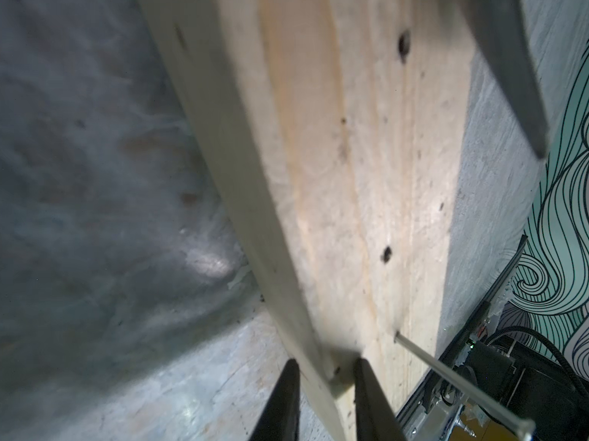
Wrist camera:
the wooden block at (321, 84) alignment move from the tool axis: 0.1 cm to the left and 8.8 cm up
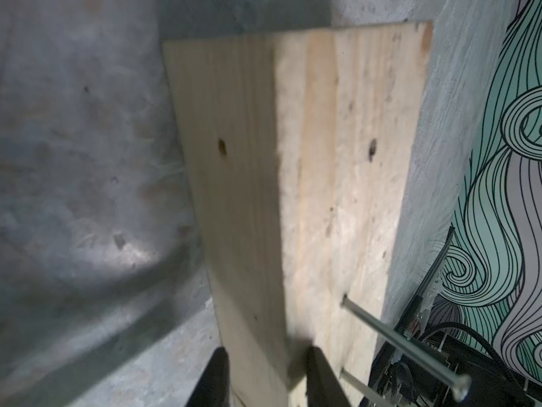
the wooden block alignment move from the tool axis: 0.6 cm to the right and 7.8 cm up
